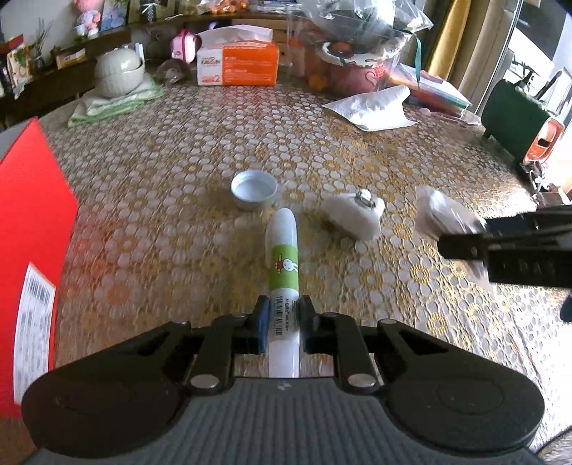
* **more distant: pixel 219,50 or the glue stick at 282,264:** Pixel 219,50
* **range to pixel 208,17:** 105.6 cm
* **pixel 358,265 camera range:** 20.7 cm
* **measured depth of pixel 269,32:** 33.8 cm
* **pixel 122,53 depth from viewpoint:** 29.7 cm
